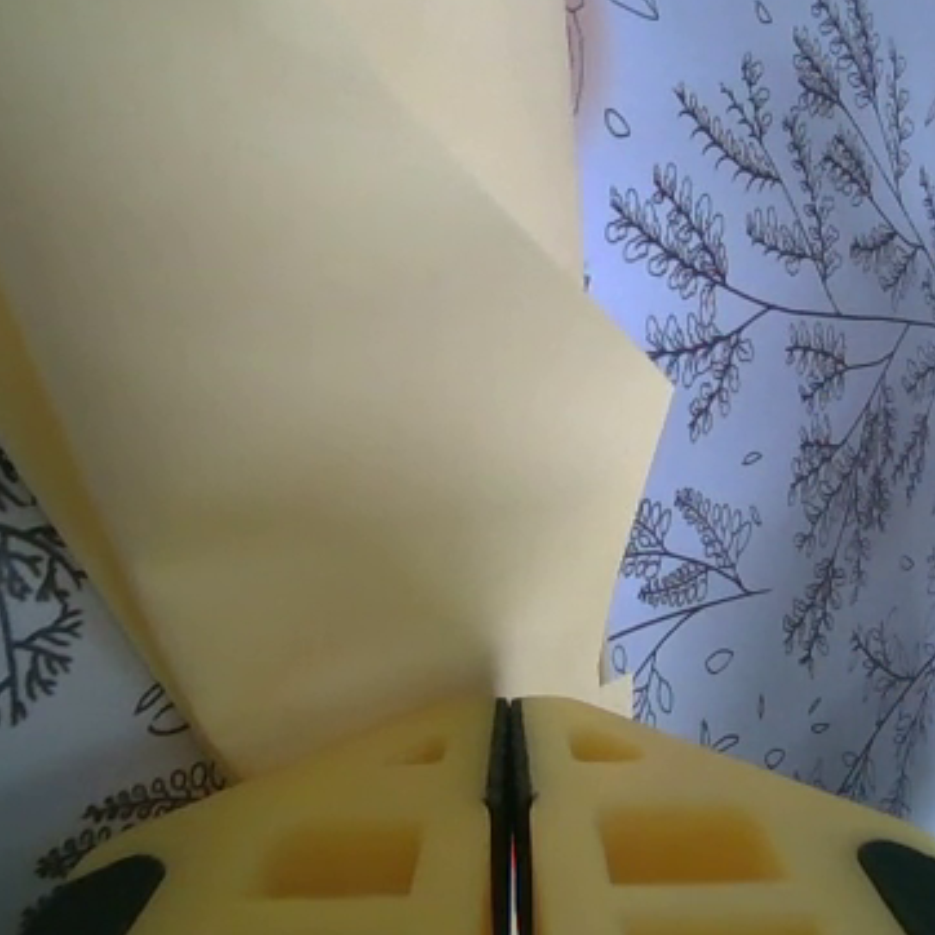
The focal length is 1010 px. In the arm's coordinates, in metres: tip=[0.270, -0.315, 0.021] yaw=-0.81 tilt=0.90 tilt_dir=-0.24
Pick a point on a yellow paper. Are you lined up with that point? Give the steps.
Yellow paper: at (362, 430)
Spot straight below the gripper: (453, 722)
Offset right in the image ≈ -0.016 m
Offset up in the image ≈ 0.030 m
Image right, in the arm's axes = (cos(yaw), sin(yaw)) = (cos(-0.81), sin(-0.81)) = (0.689, -0.724)
Image up, in the arm's axes = (-sin(yaw), cos(yaw)) = (0.724, 0.689)
Move = offset right * image right + offset up * image up = -0.016 * (0.689, -0.724) + 0.030 * (0.724, 0.689) = (0.011, 0.032) m
Goal = tip + move = (0.270, -0.315) + (0.011, 0.032) = (0.281, -0.283) m
Distance to move = sqrt(0.011^2 + 0.032^2) = 0.034 m
Lined up (within 0.02 m)? 0.034 >= 0.02, so no
